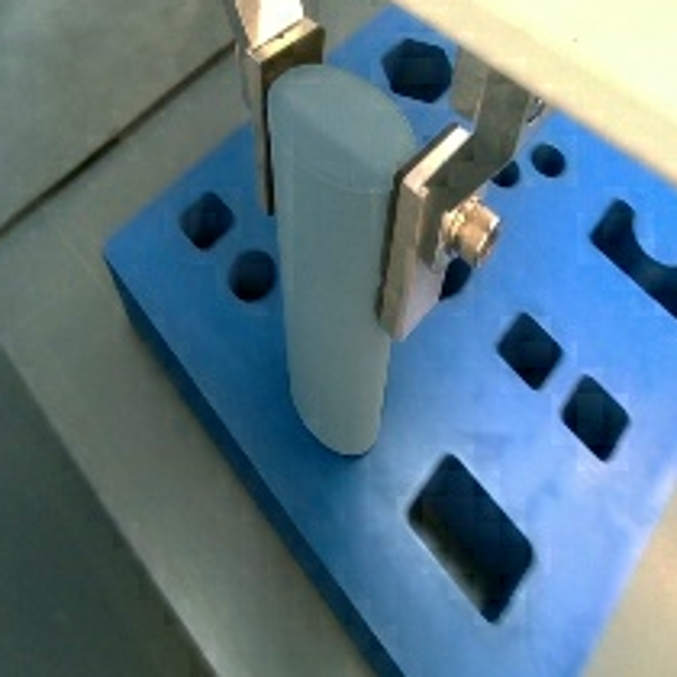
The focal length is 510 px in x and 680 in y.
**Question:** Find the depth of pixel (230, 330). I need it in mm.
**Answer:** The camera is 216 millimetres from pixel (230, 330).

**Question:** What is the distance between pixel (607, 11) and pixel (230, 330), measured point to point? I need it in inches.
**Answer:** I'd say 6.8 inches.

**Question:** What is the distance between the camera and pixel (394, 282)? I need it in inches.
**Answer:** Pixel (394, 282) sits about 5.1 inches away.

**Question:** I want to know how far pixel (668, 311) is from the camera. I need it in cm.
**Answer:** Maybe 26.3 centimetres.

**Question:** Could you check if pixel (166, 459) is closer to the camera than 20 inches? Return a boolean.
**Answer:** true

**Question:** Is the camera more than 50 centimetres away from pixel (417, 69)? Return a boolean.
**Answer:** false

